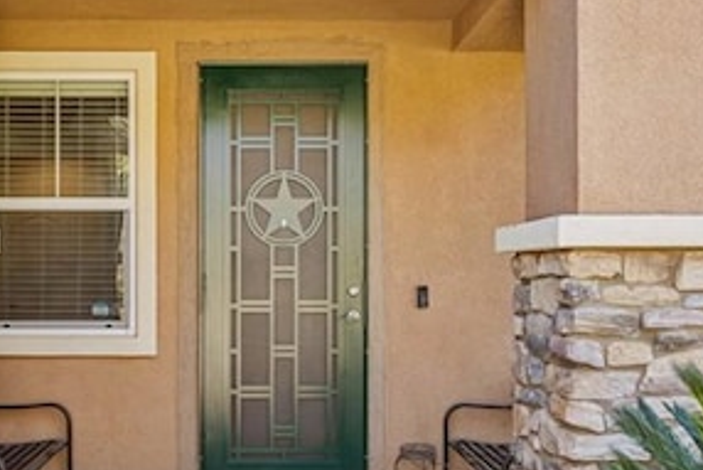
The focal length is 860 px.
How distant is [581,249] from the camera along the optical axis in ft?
10.2

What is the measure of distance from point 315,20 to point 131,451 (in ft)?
8.34

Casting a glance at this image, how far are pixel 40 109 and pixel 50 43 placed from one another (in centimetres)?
36

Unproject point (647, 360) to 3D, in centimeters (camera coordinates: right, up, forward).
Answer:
(103, -44, 312)

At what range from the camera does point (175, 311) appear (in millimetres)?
4600

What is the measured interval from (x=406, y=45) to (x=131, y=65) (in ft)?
4.94

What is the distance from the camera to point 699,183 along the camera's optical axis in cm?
318

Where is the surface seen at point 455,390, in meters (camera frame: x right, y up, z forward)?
(0.56, -0.85, 4.76)

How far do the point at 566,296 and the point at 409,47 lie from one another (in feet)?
6.88

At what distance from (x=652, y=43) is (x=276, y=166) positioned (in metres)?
2.18

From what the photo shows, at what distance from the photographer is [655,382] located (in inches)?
123

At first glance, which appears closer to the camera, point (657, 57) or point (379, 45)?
point (657, 57)

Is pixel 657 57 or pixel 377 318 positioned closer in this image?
pixel 657 57

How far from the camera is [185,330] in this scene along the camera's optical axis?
4601 mm

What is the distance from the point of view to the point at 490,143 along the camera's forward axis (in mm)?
4841

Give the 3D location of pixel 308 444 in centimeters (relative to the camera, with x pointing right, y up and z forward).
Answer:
(-25, -116, 472)

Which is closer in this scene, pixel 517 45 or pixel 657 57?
pixel 657 57

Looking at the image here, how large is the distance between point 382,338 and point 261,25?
1.82 meters

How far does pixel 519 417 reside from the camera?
358 cm

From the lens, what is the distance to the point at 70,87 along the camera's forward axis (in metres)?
4.65

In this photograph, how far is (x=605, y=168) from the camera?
3132 millimetres
